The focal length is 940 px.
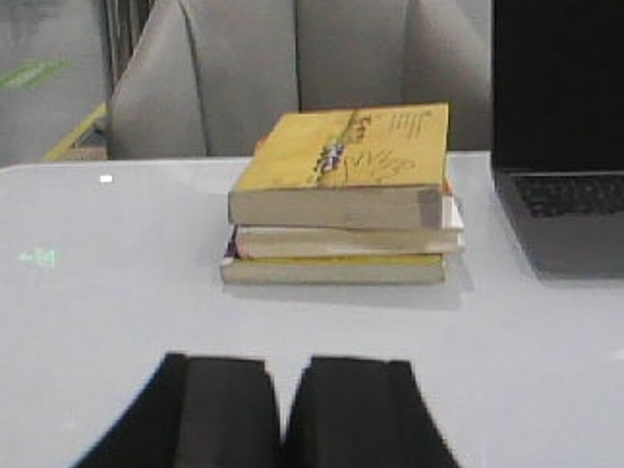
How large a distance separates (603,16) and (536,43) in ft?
0.193

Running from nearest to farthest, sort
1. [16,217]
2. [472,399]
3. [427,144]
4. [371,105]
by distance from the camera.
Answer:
[472,399], [427,144], [16,217], [371,105]

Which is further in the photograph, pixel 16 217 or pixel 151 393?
pixel 16 217

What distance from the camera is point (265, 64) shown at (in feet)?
3.885

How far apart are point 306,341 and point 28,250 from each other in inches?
10.49

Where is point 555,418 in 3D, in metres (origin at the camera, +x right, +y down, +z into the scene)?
(0.123, 0.093, 0.488)

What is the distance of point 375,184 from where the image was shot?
0.629m

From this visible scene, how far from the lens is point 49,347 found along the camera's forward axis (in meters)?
0.577

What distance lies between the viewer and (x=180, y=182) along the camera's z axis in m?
0.859

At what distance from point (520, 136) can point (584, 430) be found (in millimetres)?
393

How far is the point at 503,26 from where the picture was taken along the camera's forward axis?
805 mm

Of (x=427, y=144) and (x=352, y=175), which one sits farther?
(x=427, y=144)

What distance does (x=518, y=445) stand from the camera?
0.468 meters

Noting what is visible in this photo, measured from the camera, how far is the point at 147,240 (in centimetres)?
73.5

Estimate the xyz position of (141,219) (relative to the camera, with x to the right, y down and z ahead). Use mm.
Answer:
(-140, -12, 775)

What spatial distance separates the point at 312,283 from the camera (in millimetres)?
649

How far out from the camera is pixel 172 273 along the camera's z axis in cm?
67.6

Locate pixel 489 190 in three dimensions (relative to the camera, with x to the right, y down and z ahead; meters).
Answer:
(0.151, -0.037, 0.812)

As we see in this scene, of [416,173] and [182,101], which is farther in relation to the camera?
[182,101]

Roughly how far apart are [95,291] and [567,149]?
0.423 metres

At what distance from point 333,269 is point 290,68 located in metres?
0.606

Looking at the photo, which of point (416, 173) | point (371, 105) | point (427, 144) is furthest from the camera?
point (371, 105)

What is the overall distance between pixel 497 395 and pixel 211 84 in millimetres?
736
